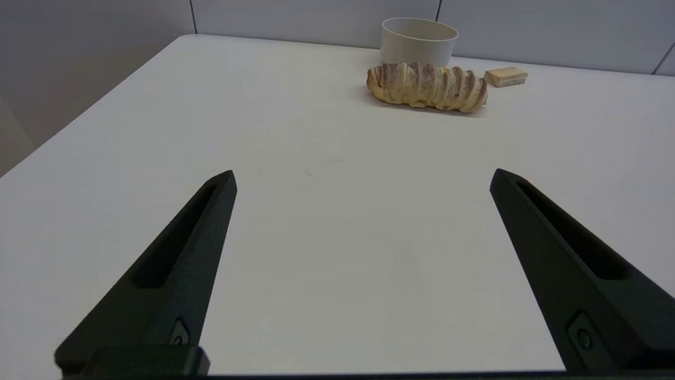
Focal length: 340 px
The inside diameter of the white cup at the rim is 10 cm.
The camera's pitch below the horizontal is 41 deg.
